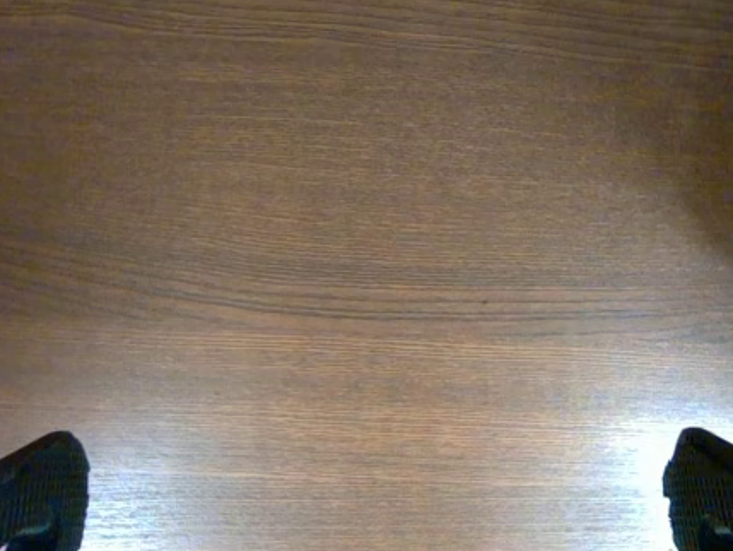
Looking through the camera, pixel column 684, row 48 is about 32 centimeters away.
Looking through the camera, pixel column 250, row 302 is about 35 centimeters away.
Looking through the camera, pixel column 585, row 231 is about 34 centimeters away.
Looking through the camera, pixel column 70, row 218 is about 34 centimeters away.
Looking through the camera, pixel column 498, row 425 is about 36 centimeters away.
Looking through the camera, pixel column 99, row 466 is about 9 centimeters away.
